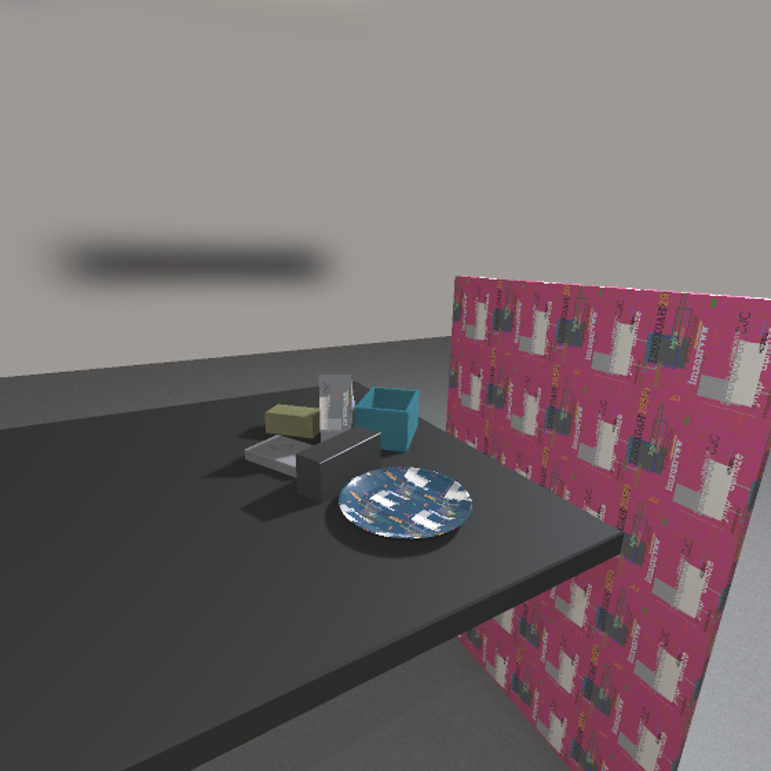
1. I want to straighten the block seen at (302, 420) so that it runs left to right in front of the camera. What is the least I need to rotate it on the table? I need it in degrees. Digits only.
14
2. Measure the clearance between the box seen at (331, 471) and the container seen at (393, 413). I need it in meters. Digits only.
0.043
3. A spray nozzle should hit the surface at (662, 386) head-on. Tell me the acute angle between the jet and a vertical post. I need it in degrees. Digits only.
90
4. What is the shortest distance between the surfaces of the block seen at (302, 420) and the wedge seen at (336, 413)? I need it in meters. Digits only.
0.008
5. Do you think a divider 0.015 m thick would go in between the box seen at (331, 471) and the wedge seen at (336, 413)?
yes
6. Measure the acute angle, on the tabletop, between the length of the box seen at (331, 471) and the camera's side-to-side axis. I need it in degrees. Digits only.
54
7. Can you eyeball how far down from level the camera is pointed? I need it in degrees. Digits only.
17
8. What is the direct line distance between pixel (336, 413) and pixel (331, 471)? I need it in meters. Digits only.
0.130
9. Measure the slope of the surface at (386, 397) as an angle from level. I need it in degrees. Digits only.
90
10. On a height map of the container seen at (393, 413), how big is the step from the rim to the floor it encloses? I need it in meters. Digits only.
0.060
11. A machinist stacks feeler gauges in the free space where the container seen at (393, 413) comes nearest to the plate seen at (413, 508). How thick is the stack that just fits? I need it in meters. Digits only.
0.077
